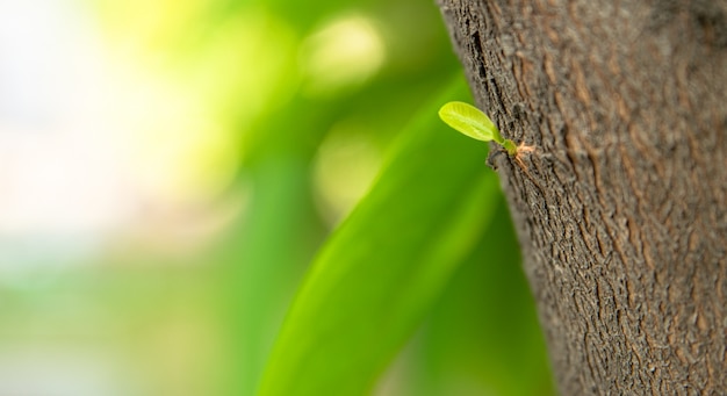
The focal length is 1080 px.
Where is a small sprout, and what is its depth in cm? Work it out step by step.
Pixel: (480, 128)
Opposite edges: (443, 106), (530, 152)
Span in the image = sqrt((530 - 443)^2 + (152 - 106)^2) = 98 px
Real span: about 2.4 cm
Depth = focal length * real span / span in the image = 1080 * 2.4 / 98 = 26.4 cm
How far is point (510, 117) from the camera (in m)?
0.258
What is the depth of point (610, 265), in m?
0.262
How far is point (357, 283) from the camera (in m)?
0.338
